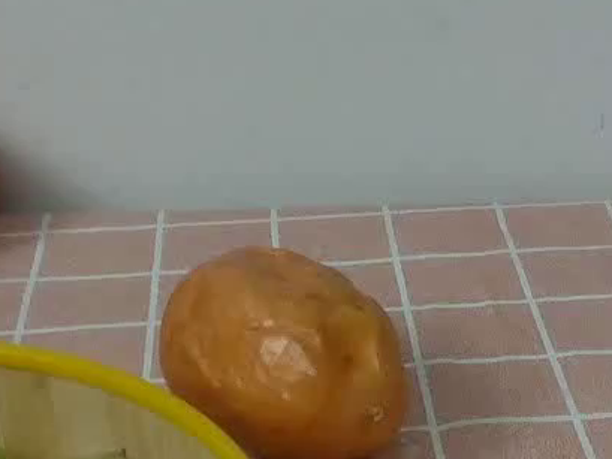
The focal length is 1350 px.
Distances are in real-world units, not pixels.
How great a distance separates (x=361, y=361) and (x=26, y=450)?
97 millimetres

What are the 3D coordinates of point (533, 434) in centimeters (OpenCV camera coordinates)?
(7.3, 6.6, 43.2)

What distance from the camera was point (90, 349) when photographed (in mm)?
491

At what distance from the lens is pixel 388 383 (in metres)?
0.394

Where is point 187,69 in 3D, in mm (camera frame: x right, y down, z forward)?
(-48, -65, 570)

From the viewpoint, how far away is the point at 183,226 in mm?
577

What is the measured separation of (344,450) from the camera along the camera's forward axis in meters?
0.395

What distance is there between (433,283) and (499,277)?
0.026m

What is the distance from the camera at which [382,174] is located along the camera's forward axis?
1.946 feet

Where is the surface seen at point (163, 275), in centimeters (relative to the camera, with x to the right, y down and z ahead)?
(-5.6, 1.8, 53.9)

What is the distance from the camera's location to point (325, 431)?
1.279 ft

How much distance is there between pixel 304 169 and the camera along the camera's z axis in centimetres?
59.2

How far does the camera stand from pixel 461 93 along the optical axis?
576 millimetres

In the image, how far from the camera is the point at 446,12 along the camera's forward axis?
559 mm

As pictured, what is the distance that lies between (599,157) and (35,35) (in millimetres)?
242
